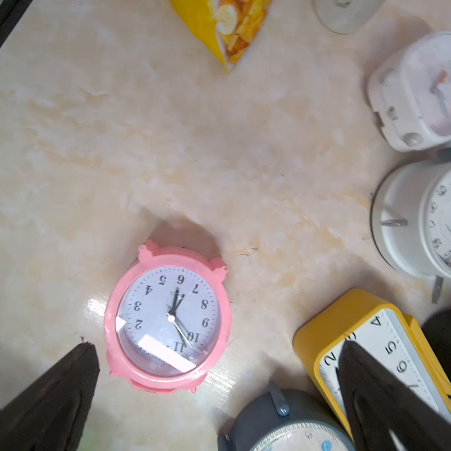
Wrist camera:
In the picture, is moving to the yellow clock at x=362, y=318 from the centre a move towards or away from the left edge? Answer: away from
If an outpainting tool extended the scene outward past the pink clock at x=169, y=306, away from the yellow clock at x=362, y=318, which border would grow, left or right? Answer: left
